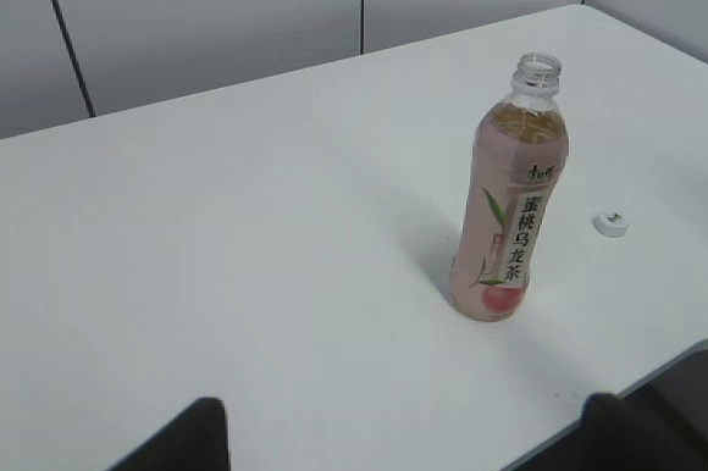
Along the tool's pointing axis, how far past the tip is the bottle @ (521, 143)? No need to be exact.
approx. 0.23 metres
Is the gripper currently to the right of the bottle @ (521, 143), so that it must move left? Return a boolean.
false
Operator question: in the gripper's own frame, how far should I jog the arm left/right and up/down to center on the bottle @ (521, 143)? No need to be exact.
right 0.07 metres, up 0.02 metres
